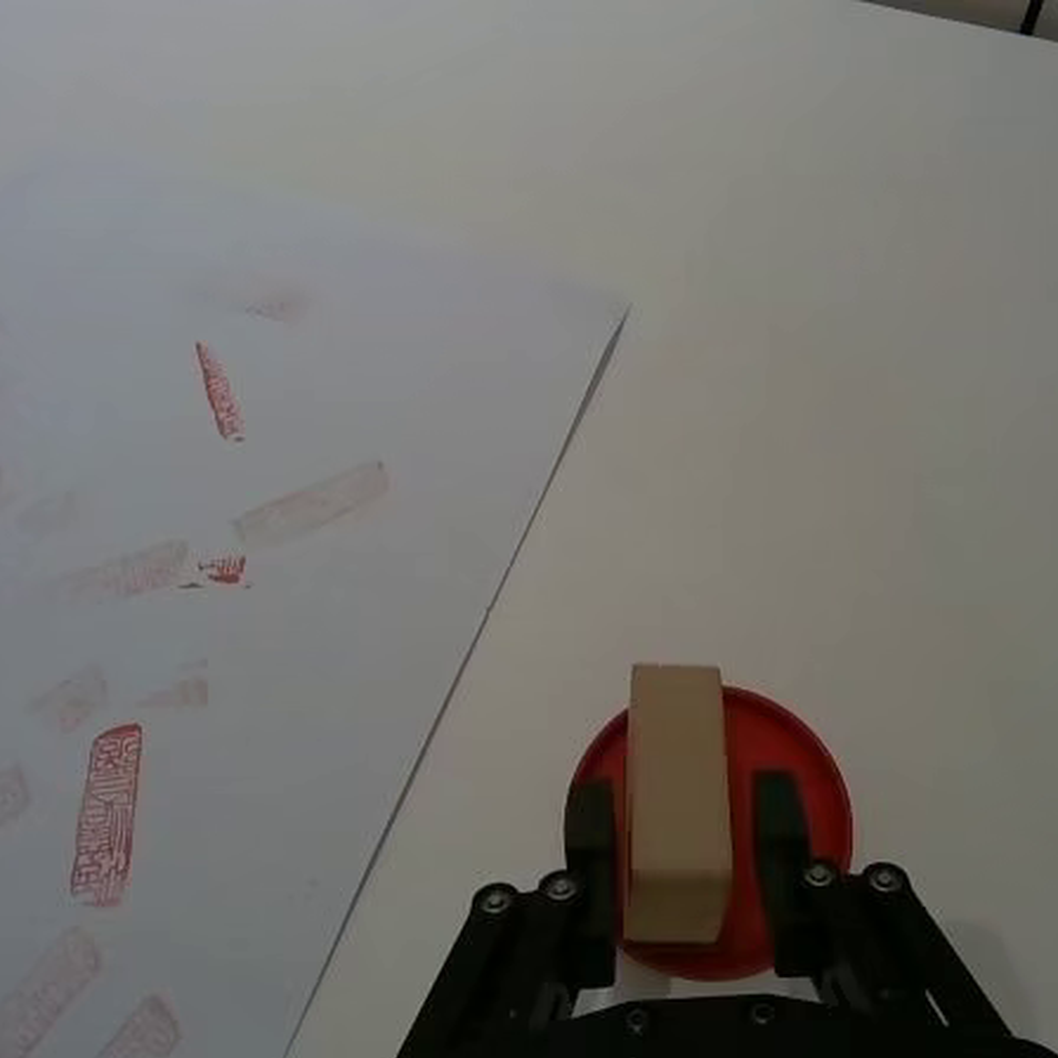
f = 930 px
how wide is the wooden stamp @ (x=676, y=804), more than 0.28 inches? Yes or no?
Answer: Yes.
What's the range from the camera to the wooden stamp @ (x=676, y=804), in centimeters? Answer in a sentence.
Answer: From the viewpoint of this photo, the wooden stamp @ (x=676, y=804) is 16.2 centimeters away.
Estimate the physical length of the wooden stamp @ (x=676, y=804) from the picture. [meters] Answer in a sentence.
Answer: Physically, the wooden stamp @ (x=676, y=804) is about 0.050 meters in length.
